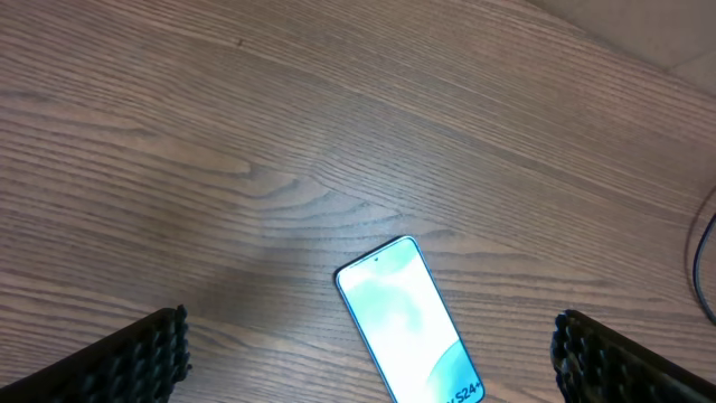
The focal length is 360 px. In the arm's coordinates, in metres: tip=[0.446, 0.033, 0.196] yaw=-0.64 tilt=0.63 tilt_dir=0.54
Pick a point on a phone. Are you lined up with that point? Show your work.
Phone: at (386, 286)
Where the gripper would land if lowered vertically: (289, 273)
Gap right in the image ≈ 0.079 m
Gap up in the image ≈ -0.010 m
Image right, in the arm's axes = (cos(yaw), sin(yaw)) = (cos(-0.64), sin(-0.64)) = (0.802, -0.597)
Image up, in the arm's axes = (-sin(yaw), cos(yaw)) = (0.597, 0.802)
Move = gap right · image right + gap up · image up = 0.079 · (0.802, -0.597) + (-0.010) · (0.597, 0.802) = (0.057, -0.055) m
Goal = tip + move = (0.446, 0.033) + (0.057, -0.055) = (0.503, -0.022) m
Distance to move = √(0.057² + (-0.055)²) = 0.079 m
Lined up (within 0.02 m)? 0.079 ≥ 0.02, so no
